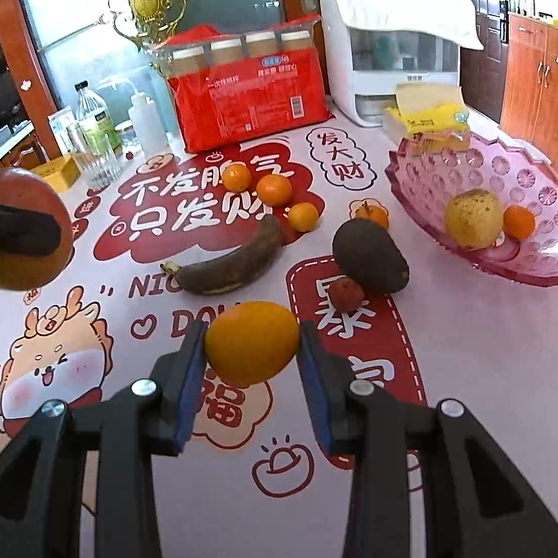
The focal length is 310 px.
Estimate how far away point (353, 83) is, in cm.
46.9
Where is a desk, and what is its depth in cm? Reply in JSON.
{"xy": [504, 355], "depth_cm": 19.6}
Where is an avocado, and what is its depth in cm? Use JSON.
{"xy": [370, 256], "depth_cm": 25.6}
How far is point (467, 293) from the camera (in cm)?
25.3
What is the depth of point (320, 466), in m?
0.179
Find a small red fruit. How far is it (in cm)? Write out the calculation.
Position in the image: (346, 295)
Edge pixels: (332, 282), (358, 308)
Apparent size = √((358 − 332)² + (308 − 282)²) = 37 px
Real size ≈ 3.3 cm
Depth = focal length × real size ÷ apparent size = 310 × 3.3 ÷ 37 = 27.6 cm
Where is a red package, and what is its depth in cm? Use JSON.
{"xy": [251, 106], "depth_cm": 51.8}
